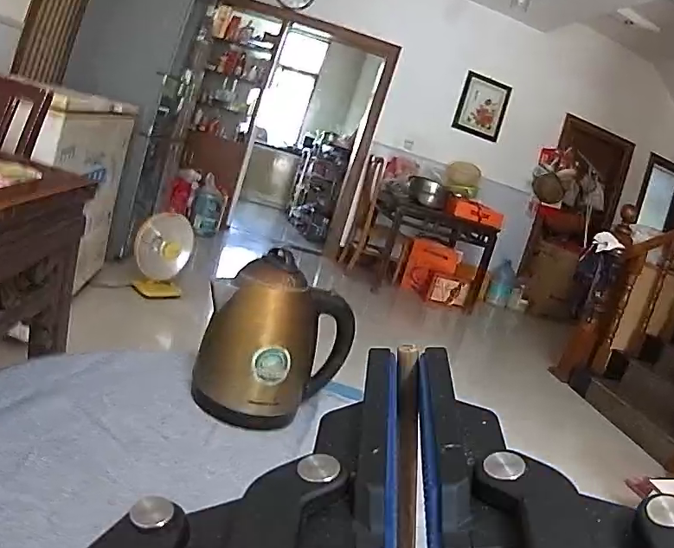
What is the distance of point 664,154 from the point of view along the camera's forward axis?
506.2cm

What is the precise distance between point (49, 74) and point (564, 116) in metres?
4.607

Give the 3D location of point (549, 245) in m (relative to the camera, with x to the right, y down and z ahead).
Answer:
(2.112, -0.264, 4.990)

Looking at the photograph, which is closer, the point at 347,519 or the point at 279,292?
the point at 347,519

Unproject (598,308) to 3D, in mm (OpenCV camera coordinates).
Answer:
(1696, 253, 3177)

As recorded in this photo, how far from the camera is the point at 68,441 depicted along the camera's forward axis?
0.525 m

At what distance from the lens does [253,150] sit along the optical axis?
193.73 inches

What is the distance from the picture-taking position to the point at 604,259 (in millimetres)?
3008

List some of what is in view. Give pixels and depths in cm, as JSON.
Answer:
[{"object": "grey cloth", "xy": [36, 481], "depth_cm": 44.3}]

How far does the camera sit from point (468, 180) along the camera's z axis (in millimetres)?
4696

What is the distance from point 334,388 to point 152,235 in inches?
76.96

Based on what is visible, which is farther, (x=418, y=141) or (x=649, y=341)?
(x=418, y=141)

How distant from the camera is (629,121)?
16.156ft

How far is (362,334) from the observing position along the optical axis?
309.8 cm

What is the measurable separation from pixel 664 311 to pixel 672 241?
1.633 feet

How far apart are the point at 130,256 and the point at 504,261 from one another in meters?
3.579

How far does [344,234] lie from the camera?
489.7 centimetres

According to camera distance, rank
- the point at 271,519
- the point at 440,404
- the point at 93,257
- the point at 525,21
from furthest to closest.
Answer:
the point at 525,21 → the point at 93,257 → the point at 440,404 → the point at 271,519
